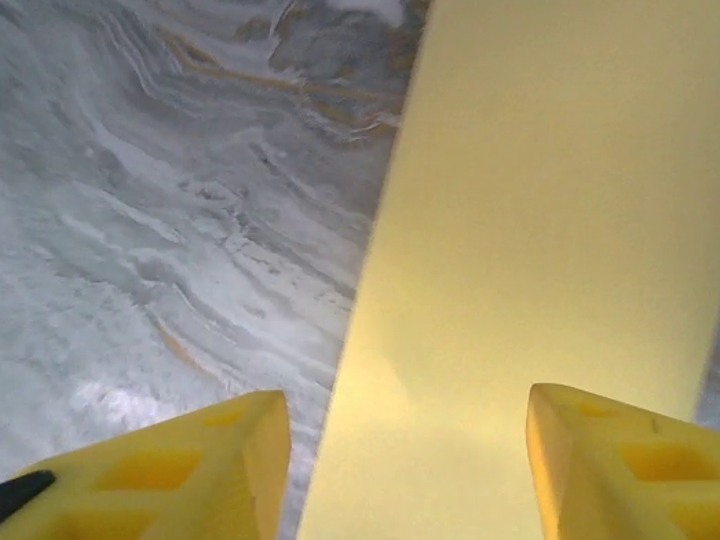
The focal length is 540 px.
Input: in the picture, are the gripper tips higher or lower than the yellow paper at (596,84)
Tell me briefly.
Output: In the picture, the gripper tips appear lower than the yellow paper at (596,84).
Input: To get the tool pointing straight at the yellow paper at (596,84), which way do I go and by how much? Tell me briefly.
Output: 5.4 centimetres to the right and 3.9 centimetres up.
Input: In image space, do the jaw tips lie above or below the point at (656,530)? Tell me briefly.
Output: The jaw tips appear above the point at (656,530) in the photo.
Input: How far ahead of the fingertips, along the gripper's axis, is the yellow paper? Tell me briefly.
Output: 8.3 centimetres forward.
